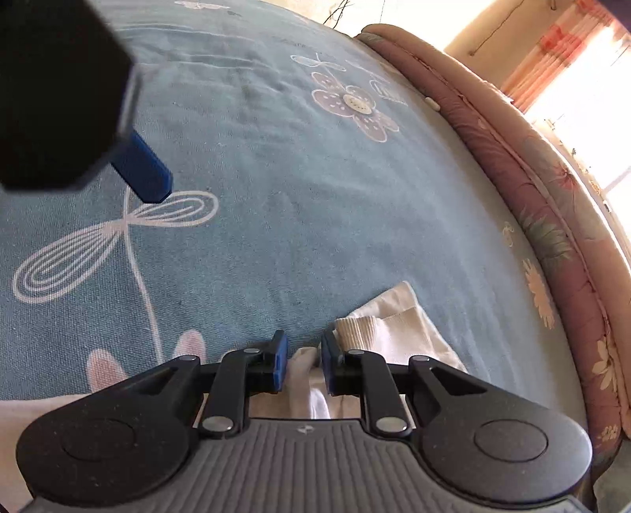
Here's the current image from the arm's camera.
From the camera's viewpoint, the farther of pixel (266, 117) and the white garment near (398, 320) is pixel (266, 117).
The image puts pixel (397, 175) at a depth of 33.6 cm.
For pixel (526, 271) versus pixel (367, 122), closer to the camera is pixel (367, 122).
Between pixel (534, 289) and pixel (86, 341), the one that lies farther from the camera is pixel (534, 289).
The distance from the white garment near (398, 320) to pixel (526, 271) is 43.6 cm.
The image puts pixel (360, 287) at a depth of 21.8 cm.
A straight line from pixel (86, 341) to pixel (367, 122) would be 41.8 cm long.
